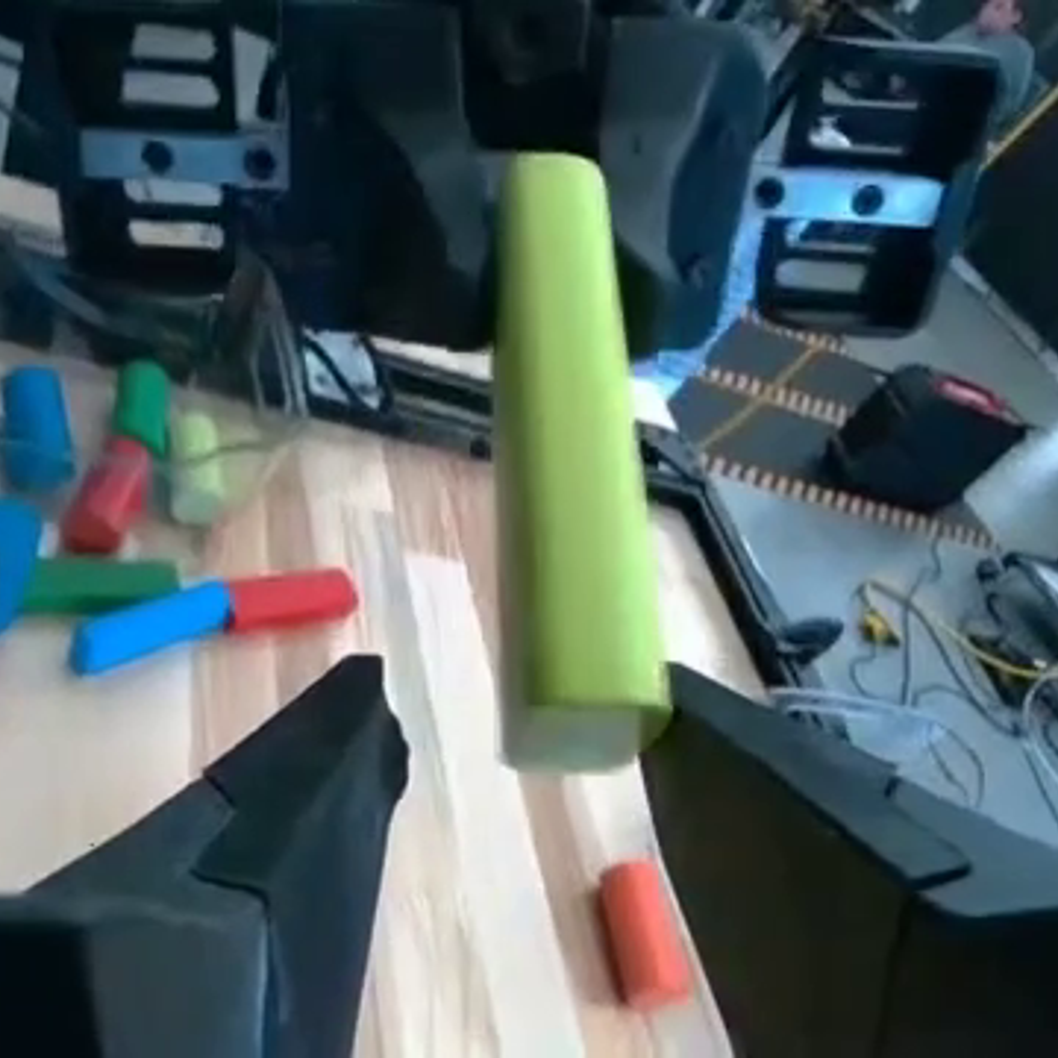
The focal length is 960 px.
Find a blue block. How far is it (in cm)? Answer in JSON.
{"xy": [119, 636], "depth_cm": 42.8}
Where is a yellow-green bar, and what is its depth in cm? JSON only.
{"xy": [583, 642], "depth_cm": 9.5}
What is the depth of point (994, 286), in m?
4.230
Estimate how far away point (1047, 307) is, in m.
4.026
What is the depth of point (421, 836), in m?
0.457
